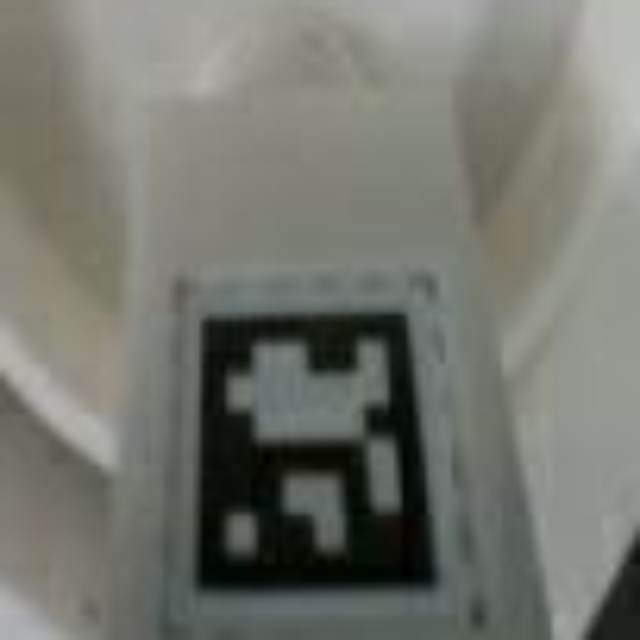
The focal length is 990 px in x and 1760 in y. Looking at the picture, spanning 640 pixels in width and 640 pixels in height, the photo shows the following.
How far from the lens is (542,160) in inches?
5.38

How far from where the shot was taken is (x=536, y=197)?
135 millimetres

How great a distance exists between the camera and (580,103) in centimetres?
13.3

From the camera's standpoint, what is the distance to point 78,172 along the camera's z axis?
0.141 m

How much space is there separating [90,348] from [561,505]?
0.220 ft

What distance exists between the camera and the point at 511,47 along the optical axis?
139 millimetres

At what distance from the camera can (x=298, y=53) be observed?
138 mm

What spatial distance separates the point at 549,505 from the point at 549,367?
12 millimetres

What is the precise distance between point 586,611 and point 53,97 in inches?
3.32

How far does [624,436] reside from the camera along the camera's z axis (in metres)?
0.132

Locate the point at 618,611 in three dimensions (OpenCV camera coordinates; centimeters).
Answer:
(5.1, 2.8, 17.4)

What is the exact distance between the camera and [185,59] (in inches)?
5.45

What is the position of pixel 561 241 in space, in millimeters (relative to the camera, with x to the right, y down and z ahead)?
(30, -6, 126)

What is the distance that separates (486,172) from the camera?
0.471 ft

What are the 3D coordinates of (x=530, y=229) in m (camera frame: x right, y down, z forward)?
(0.028, -0.007, 0.134)

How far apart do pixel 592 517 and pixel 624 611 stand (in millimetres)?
45
